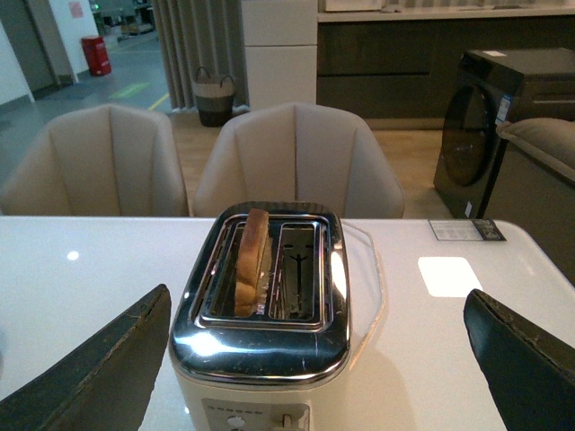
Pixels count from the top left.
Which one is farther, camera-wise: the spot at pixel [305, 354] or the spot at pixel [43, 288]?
spot at pixel [43, 288]
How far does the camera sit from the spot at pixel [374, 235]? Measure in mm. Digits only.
739
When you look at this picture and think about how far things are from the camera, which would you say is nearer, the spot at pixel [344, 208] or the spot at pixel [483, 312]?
spot at pixel [483, 312]
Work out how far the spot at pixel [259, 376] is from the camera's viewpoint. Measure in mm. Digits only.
265
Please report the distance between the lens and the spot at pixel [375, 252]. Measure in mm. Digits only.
670
